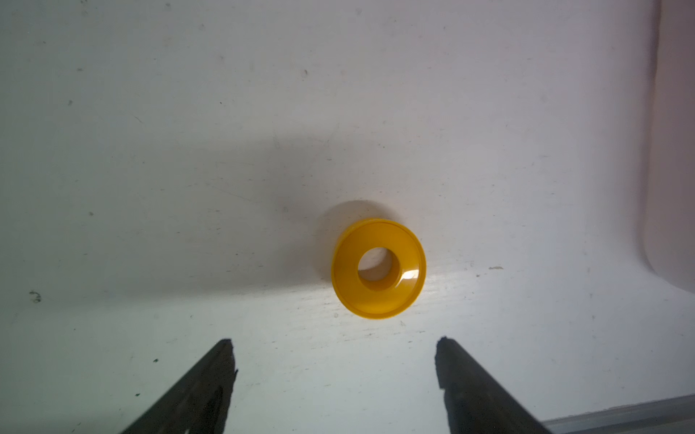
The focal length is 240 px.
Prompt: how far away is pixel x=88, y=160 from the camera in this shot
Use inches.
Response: Around 5.4 inches

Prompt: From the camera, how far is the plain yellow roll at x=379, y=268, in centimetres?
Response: Around 15.8 centimetres

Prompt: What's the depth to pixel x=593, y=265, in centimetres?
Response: Around 17.2 centimetres

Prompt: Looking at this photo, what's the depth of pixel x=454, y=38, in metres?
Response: Around 0.147 metres

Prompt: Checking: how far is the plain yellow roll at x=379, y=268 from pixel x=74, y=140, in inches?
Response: Around 7.5 inches

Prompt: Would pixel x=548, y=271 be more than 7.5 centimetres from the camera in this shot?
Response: Yes

